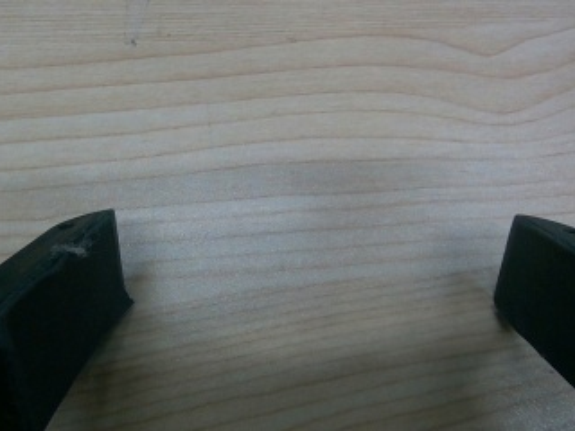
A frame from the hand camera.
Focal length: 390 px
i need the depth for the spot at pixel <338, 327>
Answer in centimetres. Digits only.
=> 9.4
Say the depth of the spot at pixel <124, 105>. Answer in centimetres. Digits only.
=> 11.9
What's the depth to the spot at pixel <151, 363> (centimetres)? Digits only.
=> 8.9
